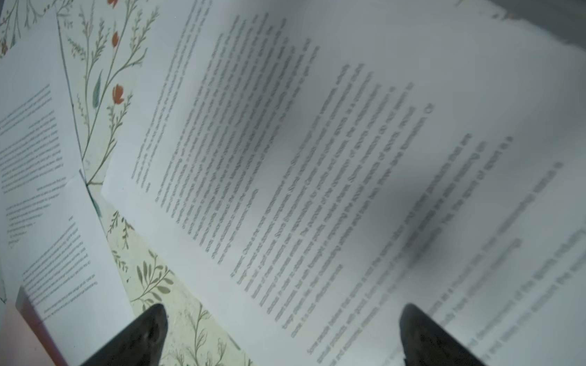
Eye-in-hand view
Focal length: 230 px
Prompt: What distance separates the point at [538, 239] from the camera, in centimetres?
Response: Around 9.9 cm

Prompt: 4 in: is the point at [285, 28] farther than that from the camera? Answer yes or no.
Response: Yes

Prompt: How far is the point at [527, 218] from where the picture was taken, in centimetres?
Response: Around 10.0 cm

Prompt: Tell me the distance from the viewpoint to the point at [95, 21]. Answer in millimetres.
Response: Around 196 mm

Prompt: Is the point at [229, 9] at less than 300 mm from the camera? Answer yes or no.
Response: Yes

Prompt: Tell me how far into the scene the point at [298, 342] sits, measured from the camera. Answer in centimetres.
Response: Around 14.1 cm

